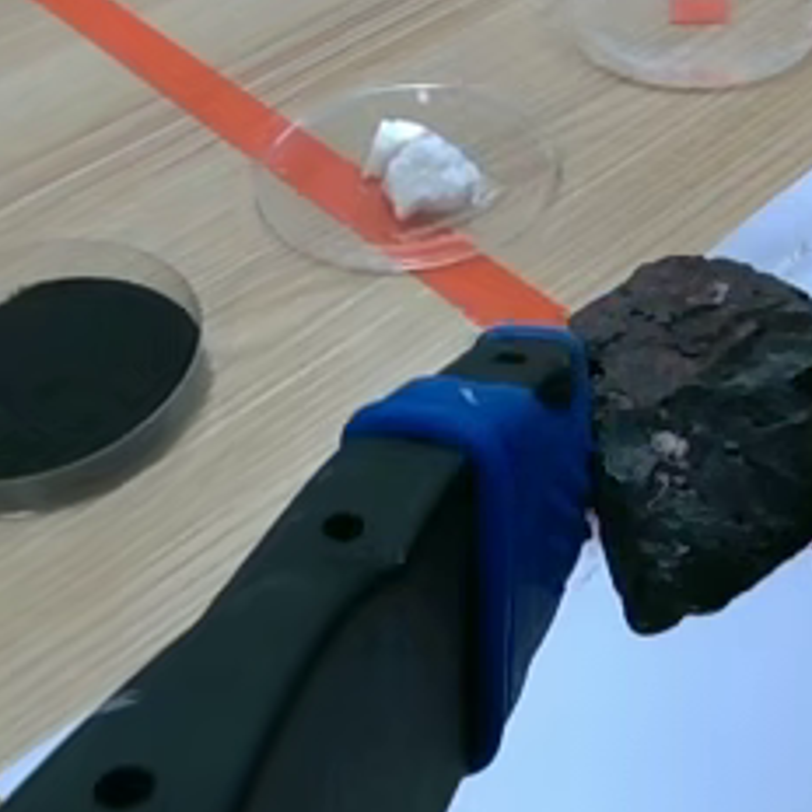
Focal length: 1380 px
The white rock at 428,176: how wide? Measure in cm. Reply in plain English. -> The physical width of the white rock at 428,176 comes out to 2.9 cm.
